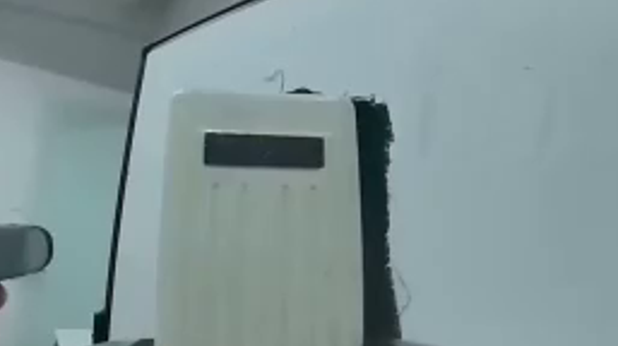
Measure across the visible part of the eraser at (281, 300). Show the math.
Real size: about 5.3 cm
Endpoints: (158, 299), (364, 302)
Size in pixels = sqrt((364 - 158)^2 + (302 - 299)^2) = 206 px
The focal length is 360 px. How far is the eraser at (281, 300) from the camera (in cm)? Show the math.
Depth = focal length * real size / size in pixels = 360 * 5.3 / 206 = 9.3 cm
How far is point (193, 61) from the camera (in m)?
0.655
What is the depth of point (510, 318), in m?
0.280
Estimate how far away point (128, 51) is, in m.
2.886
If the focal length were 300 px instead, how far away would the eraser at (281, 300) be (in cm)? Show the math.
Depth = focal length * real size / size in pixels = 300 * 5.3 / 206 = 7.7 cm
